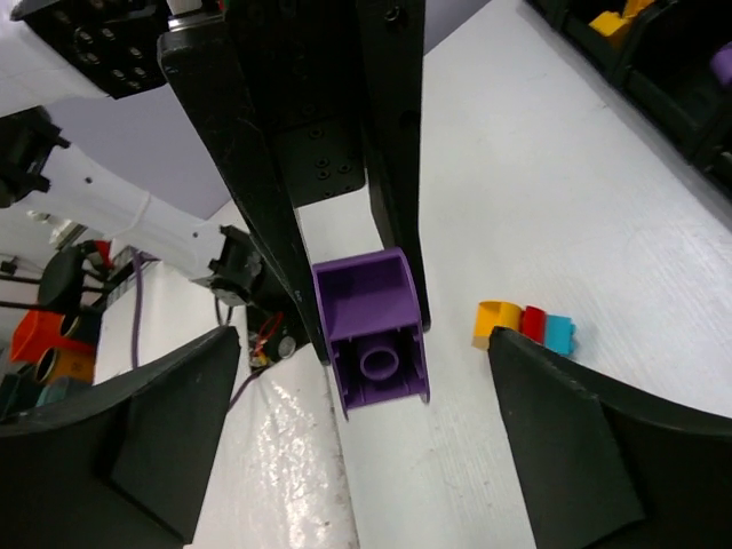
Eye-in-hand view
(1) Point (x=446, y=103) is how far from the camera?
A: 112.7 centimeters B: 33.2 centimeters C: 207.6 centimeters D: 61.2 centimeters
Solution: D
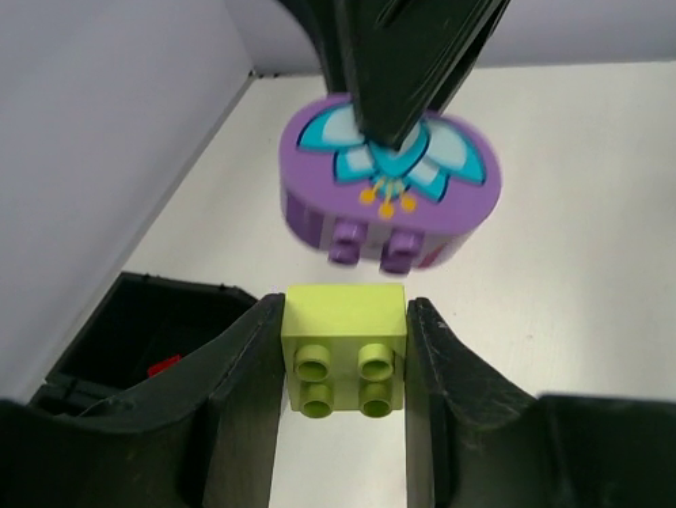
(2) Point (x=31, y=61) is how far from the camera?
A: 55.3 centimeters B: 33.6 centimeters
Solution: A
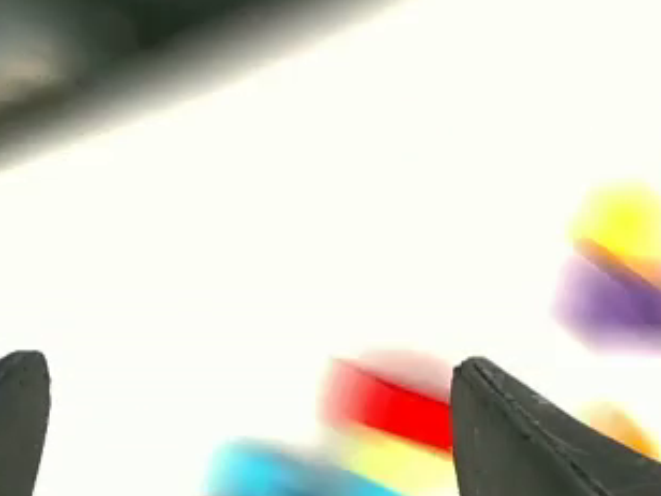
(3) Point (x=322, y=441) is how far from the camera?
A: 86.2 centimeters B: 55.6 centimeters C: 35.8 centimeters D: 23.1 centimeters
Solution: C
